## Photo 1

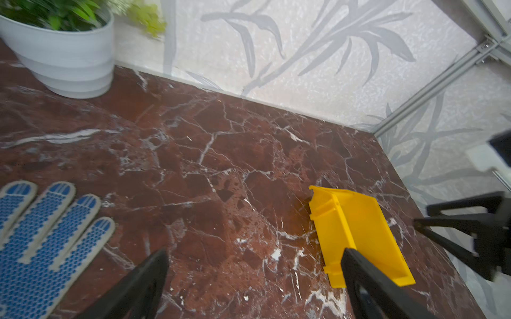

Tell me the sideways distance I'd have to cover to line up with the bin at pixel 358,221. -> Should be 0.230 m right.
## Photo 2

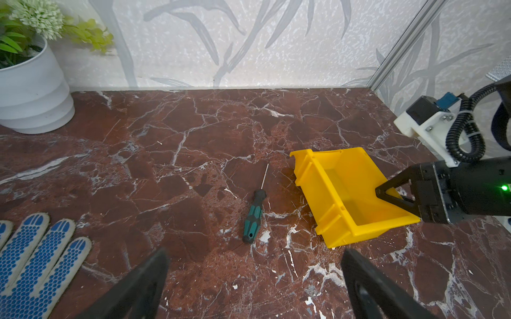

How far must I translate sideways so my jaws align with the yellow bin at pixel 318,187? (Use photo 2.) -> 0.107 m right to line up with the yellow bin at pixel 318,187.
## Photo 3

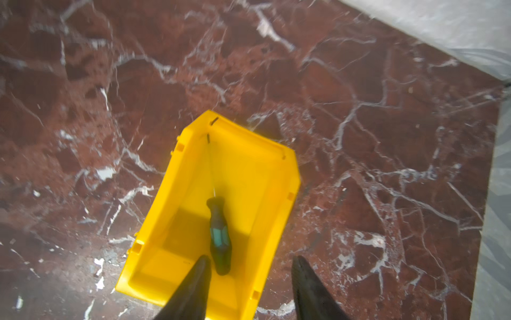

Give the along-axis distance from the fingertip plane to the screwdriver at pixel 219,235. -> 0.091 m more.
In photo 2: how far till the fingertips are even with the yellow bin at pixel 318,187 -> That'd be 0.178 m.
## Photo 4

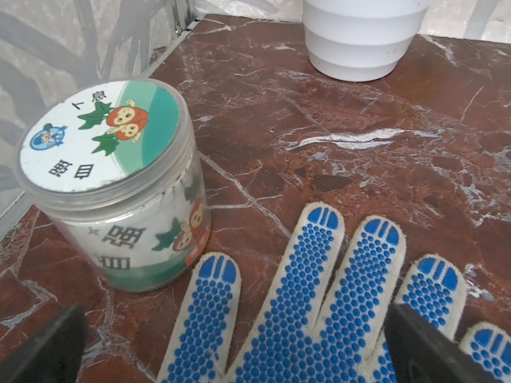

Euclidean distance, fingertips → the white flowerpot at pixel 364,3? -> The white flowerpot at pixel 364,3 is 0.239 m away.
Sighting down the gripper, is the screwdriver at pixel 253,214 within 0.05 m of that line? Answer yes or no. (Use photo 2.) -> No
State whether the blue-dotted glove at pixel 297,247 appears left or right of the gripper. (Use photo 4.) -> From what I can see, right.
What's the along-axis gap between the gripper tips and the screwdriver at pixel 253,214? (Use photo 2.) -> 0.155 m ahead.
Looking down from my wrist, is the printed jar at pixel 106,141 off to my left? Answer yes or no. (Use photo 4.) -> Yes
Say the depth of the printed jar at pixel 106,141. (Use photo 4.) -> 0.143 m.
